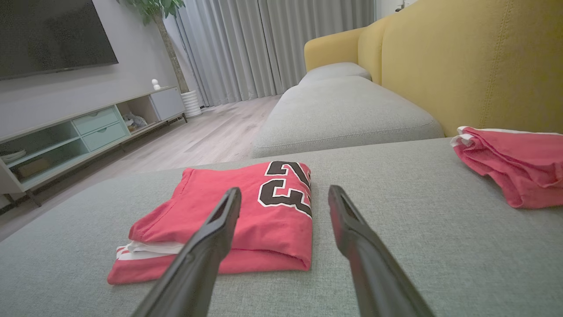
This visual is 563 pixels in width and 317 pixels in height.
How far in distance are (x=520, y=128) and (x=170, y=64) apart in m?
3.782

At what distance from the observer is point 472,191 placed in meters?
0.238

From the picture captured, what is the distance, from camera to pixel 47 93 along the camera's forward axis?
169.4cm

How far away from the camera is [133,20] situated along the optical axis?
2.568m

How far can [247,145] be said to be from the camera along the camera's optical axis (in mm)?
1653

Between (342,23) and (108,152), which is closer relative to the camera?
(108,152)

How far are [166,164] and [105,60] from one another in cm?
148.2

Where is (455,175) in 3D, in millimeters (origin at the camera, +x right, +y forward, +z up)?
(220, 269, 1)

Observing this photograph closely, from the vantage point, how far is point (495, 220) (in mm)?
199

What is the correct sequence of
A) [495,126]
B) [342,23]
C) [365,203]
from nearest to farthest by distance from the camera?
[365,203] < [495,126] < [342,23]

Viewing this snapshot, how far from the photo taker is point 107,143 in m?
1.910

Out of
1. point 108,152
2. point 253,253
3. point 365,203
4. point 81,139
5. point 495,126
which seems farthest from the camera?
point 108,152

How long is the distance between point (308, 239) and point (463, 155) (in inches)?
9.66

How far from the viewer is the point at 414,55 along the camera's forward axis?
0.777m

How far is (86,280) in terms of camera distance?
238 millimetres

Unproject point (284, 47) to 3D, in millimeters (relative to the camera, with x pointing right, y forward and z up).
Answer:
(33, 3217, 1917)

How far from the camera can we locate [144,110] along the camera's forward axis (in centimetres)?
247.4

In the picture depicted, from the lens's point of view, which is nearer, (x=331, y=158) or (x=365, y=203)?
(x=365, y=203)

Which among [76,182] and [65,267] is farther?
[76,182]

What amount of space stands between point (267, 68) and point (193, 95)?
3.981 feet

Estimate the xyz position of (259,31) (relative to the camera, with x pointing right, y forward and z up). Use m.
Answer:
(-0.332, 3.168, 2.136)

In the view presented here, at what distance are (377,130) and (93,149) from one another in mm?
2225

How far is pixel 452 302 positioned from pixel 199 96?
14.079 ft
